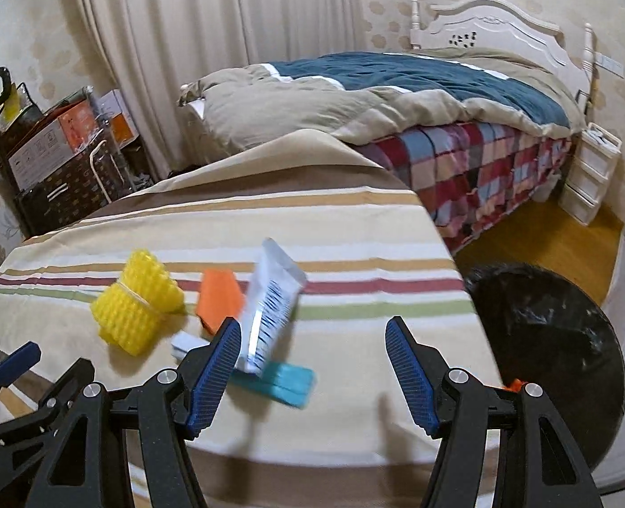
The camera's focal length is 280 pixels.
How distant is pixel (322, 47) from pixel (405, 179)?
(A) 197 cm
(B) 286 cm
(A) 197 cm
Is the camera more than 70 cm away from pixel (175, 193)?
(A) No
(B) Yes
(A) No
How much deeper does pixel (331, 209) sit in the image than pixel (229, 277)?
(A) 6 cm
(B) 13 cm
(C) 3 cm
(A) 6 cm
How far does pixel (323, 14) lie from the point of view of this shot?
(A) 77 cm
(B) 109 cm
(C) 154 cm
(C) 154 cm
